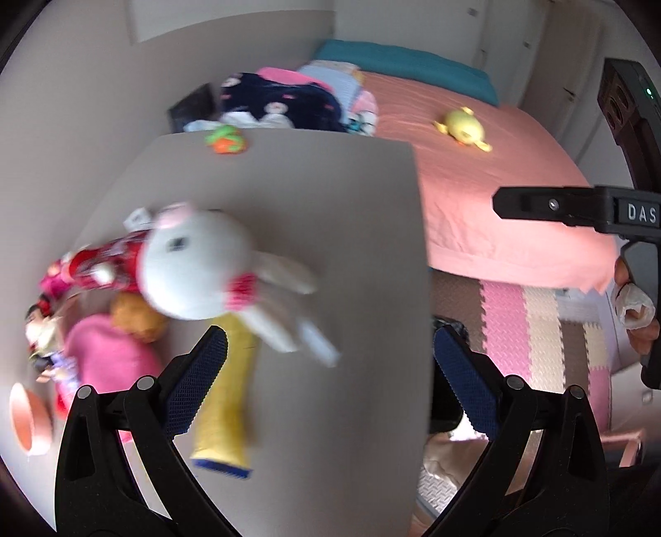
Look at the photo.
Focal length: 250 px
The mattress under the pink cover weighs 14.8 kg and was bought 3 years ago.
Where along the depth axis is the desk at <331, 255>, counting from the camera? [centimetres]
=> 23.8
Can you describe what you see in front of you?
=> My two black gripper fingers are over a grey tabletop holding a white rabbit-like plush and other toys, with a bed and a foam-tile floor mat behind it.
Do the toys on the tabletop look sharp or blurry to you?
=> Somewhat blurry
Compare the depth of point <397, 174> and point <461, 272>; which is closer to the camera?
=> point <397, 174>
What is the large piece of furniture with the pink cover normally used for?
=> Sleeping or resting
Taking depth into account, what's the distance between point <272, 463> and point <461, 272>? [centimetres]
=> 107.0
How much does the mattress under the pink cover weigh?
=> The mattress weighs 14.8 kg.
Can you tell me which is farther away, point <396, 72> or point <221, 292>?
=> point <396, 72>
